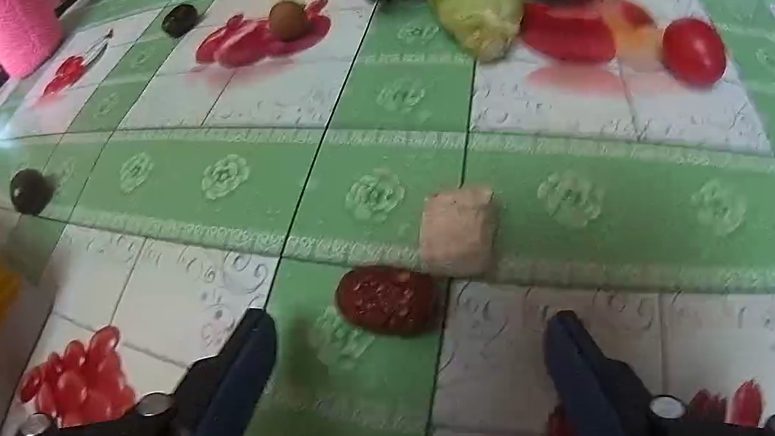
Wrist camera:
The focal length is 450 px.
The flat dark red dried fruit near [388, 301] is the target; the vertical direction the red tomato near [693, 51] needs to travel in the image is down.
direction to move the red tomato near [693, 51] to reach the pale cube-shaped chunk, left or right: left
In this photo, the way the flat dark red dried fruit near [388, 301] must go, left or right, to reach the red tomato near [693, 51] is right.
